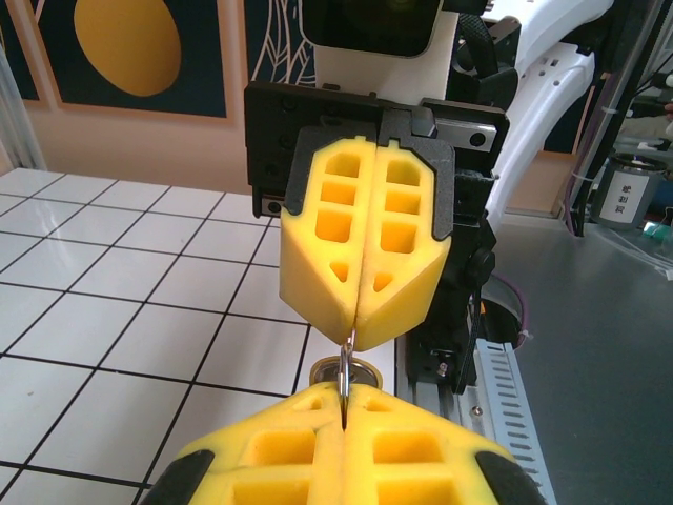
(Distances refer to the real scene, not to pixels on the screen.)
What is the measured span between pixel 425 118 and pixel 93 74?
0.769 metres

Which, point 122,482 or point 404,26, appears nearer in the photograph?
point 404,26

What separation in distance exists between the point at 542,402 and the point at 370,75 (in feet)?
1.278

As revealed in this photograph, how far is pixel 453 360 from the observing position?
43.7 cm

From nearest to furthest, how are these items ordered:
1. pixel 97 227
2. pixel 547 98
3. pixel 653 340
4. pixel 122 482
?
1. pixel 122 482
2. pixel 547 98
3. pixel 653 340
4. pixel 97 227

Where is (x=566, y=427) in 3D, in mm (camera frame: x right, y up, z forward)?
(220, -164, 391)

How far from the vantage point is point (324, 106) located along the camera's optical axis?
150 mm

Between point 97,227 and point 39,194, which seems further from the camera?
point 39,194

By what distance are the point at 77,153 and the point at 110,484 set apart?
26.88 inches

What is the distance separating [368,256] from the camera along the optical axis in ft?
0.378

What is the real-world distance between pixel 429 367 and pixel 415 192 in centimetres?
33.8

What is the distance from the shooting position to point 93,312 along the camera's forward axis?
47.3 centimetres

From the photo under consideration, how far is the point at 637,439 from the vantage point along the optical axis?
386mm

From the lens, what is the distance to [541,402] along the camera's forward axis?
1.356ft

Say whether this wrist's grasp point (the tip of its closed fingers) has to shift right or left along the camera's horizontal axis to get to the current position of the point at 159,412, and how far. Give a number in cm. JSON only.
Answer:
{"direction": "left", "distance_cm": 16.2}

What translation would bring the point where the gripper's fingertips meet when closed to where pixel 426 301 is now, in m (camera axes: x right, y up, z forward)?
(0.027, 0.020, 0.034)

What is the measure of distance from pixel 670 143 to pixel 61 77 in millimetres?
1008

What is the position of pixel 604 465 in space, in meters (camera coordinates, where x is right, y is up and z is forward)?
(0.238, -0.186, 0.363)

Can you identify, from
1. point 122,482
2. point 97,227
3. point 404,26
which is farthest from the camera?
point 97,227

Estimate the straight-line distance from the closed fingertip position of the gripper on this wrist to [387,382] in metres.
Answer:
0.345

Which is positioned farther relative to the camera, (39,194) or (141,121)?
(141,121)

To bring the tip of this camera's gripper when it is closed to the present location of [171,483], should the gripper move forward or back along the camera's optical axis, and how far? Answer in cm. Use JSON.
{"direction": "back", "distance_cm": 3.7}

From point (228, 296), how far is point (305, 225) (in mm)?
418

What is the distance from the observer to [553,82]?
0.394m

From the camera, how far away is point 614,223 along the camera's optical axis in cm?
68.2

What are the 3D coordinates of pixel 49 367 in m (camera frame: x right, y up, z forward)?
(-0.283, -0.112, 0.410)

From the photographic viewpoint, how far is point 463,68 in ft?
0.850
